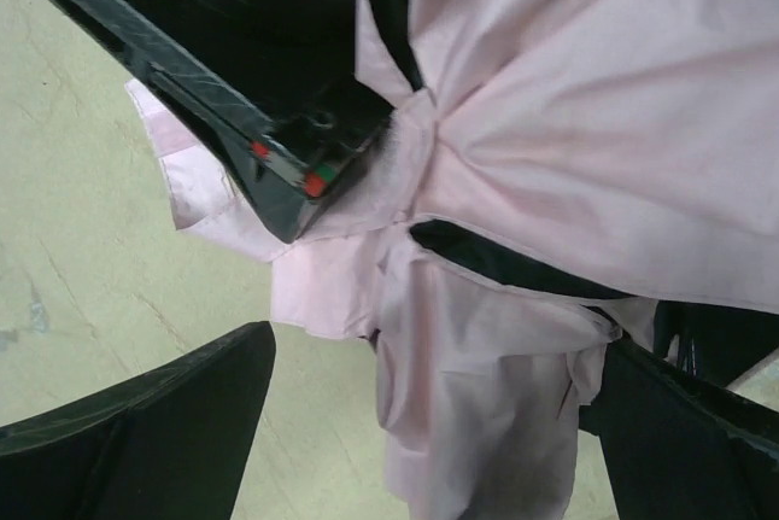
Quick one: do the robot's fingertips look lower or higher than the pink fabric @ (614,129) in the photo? lower
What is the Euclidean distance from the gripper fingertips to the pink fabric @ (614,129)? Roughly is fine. around 0.08 m
